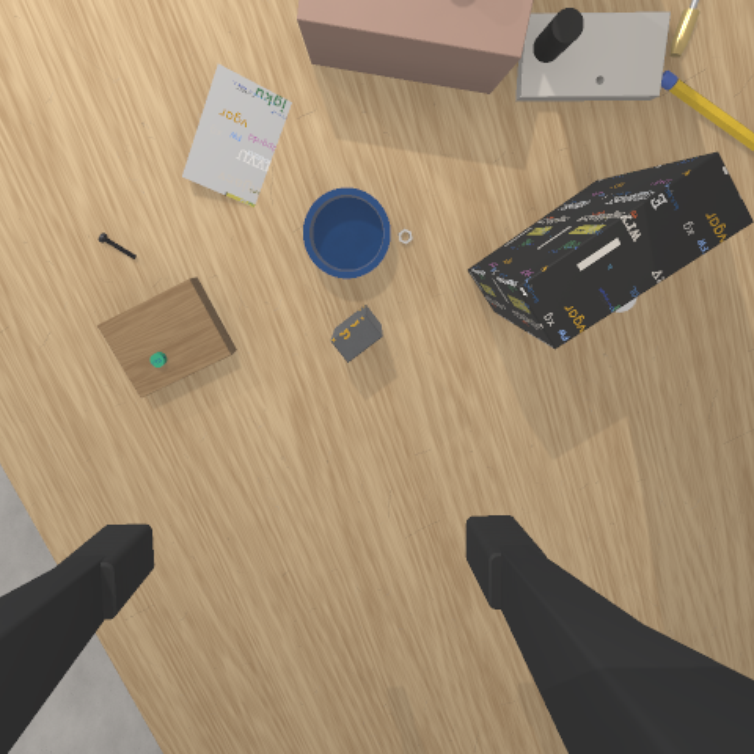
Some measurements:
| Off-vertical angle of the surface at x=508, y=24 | 90 deg |
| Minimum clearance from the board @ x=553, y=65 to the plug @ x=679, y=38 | 0.3 inches |
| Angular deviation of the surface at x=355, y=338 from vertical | 90 deg |
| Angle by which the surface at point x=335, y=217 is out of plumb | 90 deg |
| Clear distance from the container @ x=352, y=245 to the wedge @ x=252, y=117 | 1.6 inches |
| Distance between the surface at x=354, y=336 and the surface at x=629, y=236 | 7.0 inches |
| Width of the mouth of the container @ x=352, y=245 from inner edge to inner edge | 2.1 inches |
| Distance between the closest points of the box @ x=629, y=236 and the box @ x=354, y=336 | 3.1 inches |
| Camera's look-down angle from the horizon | 75 deg |
